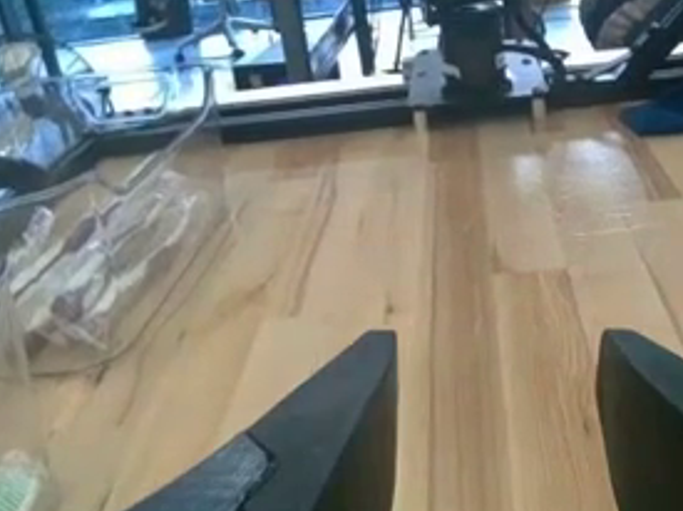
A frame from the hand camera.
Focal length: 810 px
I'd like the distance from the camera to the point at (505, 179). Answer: 23 inches
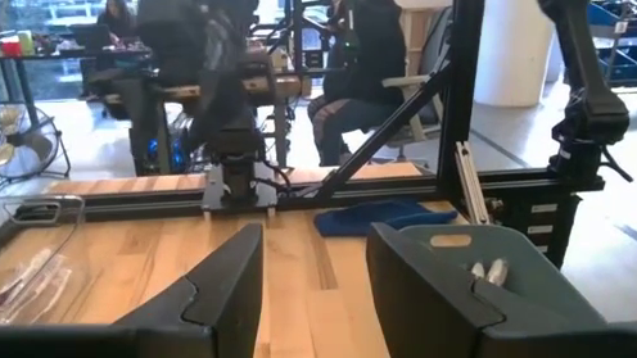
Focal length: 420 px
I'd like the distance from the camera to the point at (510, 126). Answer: 153 inches
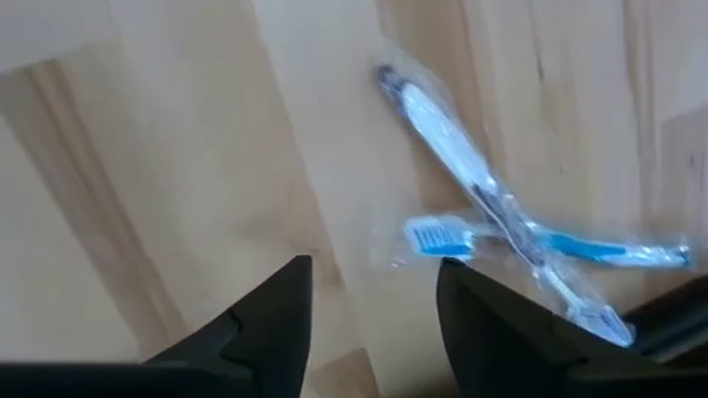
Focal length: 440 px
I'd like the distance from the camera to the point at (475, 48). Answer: 7 inches
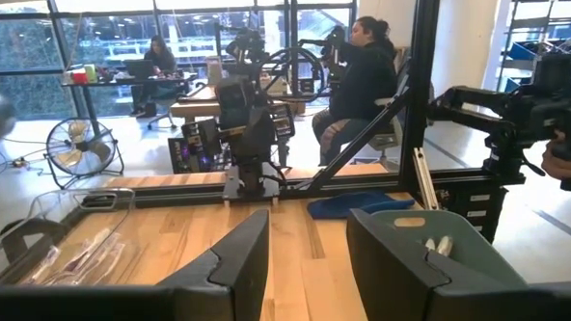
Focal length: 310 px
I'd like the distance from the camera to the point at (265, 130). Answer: 20 inches
